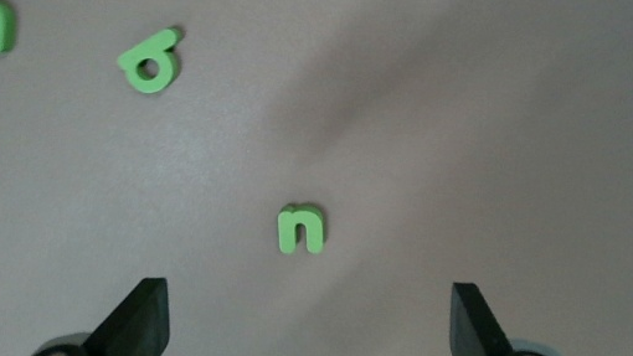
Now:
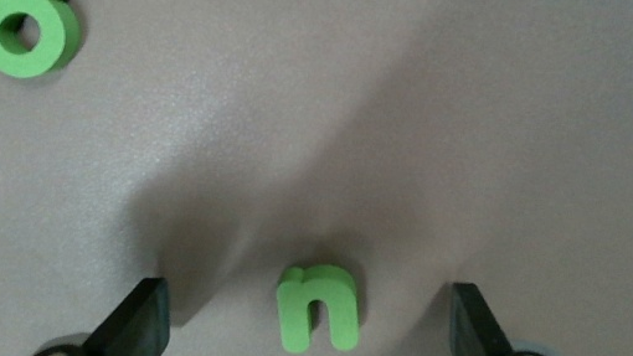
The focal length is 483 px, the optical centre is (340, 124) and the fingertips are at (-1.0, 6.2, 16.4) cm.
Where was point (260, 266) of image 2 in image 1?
[269, 204]
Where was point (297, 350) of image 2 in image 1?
[288, 251]
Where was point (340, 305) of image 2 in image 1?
[313, 227]
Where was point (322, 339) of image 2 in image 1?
[302, 246]
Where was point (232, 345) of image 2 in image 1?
[250, 250]
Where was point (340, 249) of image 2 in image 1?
[316, 195]
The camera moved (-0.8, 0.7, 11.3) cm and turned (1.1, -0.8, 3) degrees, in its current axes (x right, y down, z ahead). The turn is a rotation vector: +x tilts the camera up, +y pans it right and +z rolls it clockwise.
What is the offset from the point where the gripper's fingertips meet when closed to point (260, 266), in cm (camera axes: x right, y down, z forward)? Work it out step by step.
Same point in image 1: (269, 204)
Lens distortion: small
Without the rotation = (269, 204) rotated by (-1.1, 0.8, -3) degrees = (280, 217)
Disparity in y = 217 - 266 = -49 px
Pixels from centre = 217 - 124 = 93 px
Depth = (focal length * move down - pixels from centre * move ahead) / disparity = (483 * 0.7 - 93 * 11.3) / (-49) = (338.1 - 1050.9) / (-49) = -712.8 / (-49) = 14.5 cm
Right of the camera = (x - centre x) * depth / focal length = (260 - 340) * 14.5 / 483 = -2.4 cm
Down from the camera = (y - centre y) * depth / focal length = (266 - 124) * 14.5 / 483 = 4.3 cm
Offset = (right, down, depth) - fingertips = (-2.4, 4.3, 14.5) - (-1.0, 6.2, 16.4) = (-1.4, -1.9, -1.9) cm
Between the fingers? no
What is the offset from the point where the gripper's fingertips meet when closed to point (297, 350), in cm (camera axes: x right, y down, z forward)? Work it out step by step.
Same point in image 1: (288, 251)
Lens distortion: small
Without the rotation = (288, 251) rotated by (-1.1, 0.8, -3) degrees = (302, 263)
Disparity in y = 263 - 350 = -87 px
Pixels from centre = 263 - 124 = 139 px
Depth = (focal length * move down - pixels from centre * move ahead) / disparity = (483 * 0.7 - 139 * 11.3) / (-87) = (338.1 - 1570.7) / (-87) = -1232.6 / (-87) = 14.2 cm
Right of the camera = (x - centre x) * depth / focal length = (297 - 340) * 14.2 / 483 = -1.3 cm
Down from the camera = (y - centre y) * depth / focal length = (350 - 124) * 14.2 / 483 = 6.6 cm
Offset = (right, down, depth) - fingertips = (-1.3, 6.6, 14.2) - (-1.0, 6.2, 16.4) = (-0.3, 0.4, -2.2) cm
Between the fingers? yes
